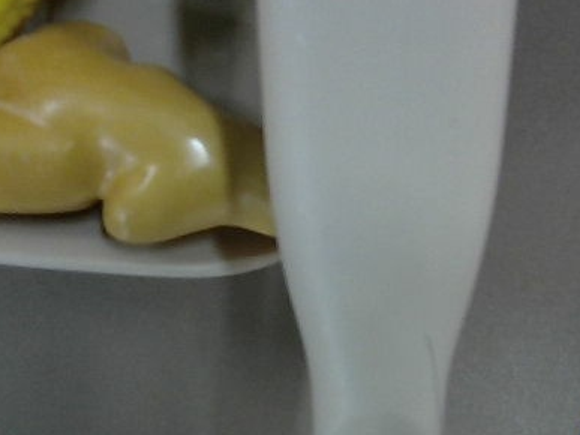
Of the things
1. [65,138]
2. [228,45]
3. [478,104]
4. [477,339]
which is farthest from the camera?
[477,339]

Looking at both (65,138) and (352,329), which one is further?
(65,138)

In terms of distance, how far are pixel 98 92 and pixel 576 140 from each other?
113mm

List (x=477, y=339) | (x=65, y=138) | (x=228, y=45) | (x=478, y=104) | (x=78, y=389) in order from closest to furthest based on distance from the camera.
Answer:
(x=478, y=104) → (x=65, y=138) → (x=228, y=45) → (x=477, y=339) → (x=78, y=389)

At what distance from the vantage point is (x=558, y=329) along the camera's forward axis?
0.616ft

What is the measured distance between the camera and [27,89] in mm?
141

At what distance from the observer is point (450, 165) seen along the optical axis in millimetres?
107

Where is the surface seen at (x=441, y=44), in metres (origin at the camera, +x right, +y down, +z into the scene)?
(0.023, -0.026, 0.103)

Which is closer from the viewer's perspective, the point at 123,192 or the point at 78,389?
the point at 123,192

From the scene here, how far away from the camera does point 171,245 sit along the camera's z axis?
0.510ft

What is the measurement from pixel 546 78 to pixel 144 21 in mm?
99

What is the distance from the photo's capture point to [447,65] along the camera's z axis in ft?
0.340

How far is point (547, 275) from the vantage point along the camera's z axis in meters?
0.183

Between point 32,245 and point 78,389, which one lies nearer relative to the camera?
point 32,245

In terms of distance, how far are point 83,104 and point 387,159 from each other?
6.7cm

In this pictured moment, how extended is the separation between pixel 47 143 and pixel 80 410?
12.0 cm

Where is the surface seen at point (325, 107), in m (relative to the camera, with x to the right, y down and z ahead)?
(0.005, -0.017, 0.104)

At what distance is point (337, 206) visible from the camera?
0.351ft

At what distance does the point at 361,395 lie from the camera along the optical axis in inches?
4.42

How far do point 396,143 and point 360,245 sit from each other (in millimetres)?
17

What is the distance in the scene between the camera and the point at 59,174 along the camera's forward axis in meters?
0.140

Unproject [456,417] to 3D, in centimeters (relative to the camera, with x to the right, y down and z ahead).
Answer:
(4.9, 5.9, 20.3)
